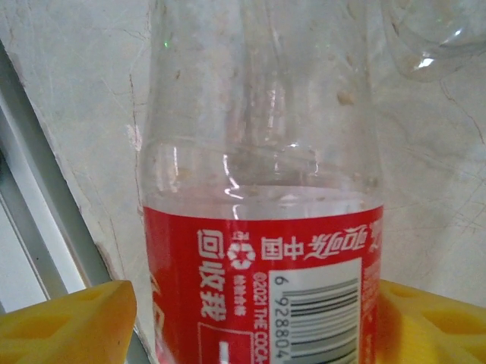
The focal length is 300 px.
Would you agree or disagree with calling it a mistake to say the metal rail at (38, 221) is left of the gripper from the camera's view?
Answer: disagree
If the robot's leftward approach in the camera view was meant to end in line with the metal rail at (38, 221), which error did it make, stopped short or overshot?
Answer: stopped short
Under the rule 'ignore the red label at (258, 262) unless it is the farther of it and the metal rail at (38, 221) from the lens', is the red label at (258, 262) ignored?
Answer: yes
